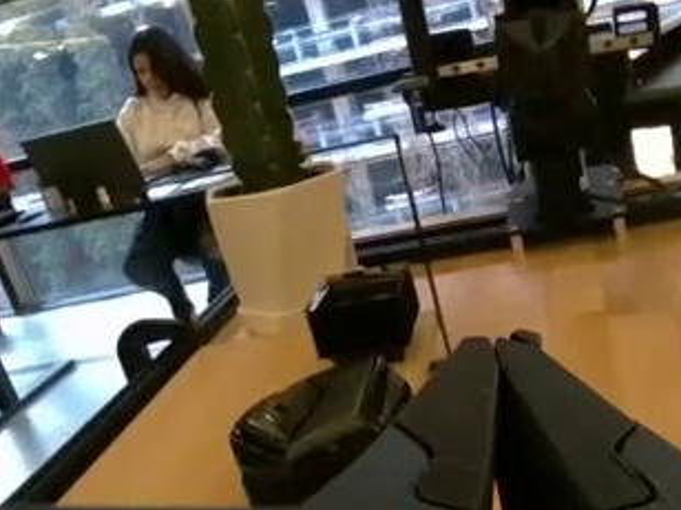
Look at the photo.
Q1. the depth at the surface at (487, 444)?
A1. Roughly 0.069 m

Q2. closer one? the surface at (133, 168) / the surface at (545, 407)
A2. The surface at (545, 407)

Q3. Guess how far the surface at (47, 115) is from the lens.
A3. Roughly 3.612 m

